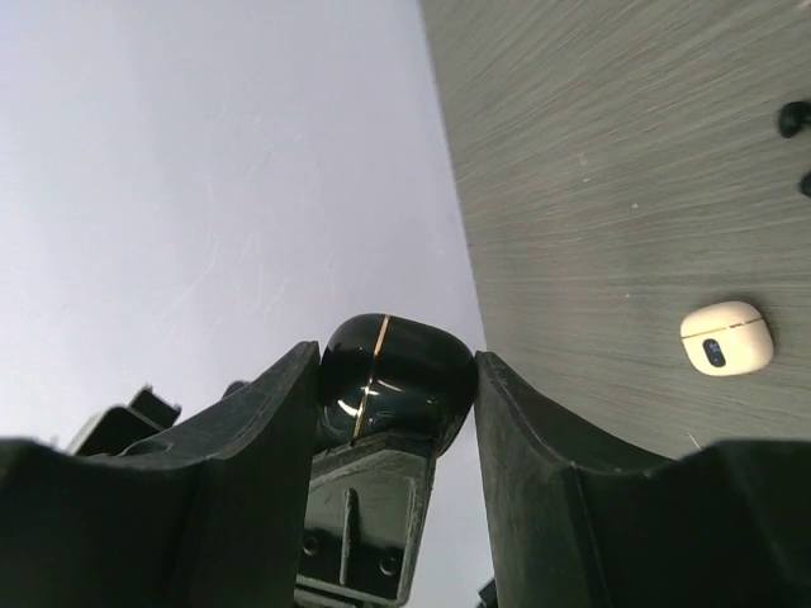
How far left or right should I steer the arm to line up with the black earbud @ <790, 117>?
Right: 19.8 cm.

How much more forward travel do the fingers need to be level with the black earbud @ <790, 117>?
15.4 cm.

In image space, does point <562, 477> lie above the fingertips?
No.

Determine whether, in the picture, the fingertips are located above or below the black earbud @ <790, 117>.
Below.

